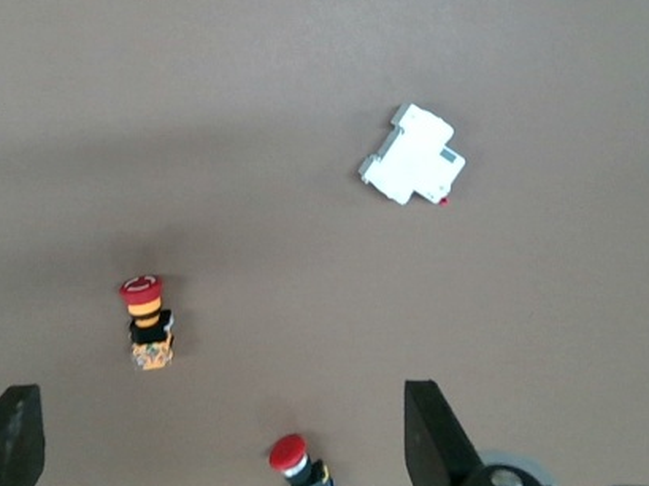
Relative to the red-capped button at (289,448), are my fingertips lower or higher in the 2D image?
Higher
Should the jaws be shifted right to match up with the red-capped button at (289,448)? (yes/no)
Yes
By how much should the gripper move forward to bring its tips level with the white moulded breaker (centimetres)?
Roughly 35.5 cm
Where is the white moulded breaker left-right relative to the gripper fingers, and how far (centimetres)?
Right by 14.0 cm
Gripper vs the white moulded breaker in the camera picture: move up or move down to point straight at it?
Up
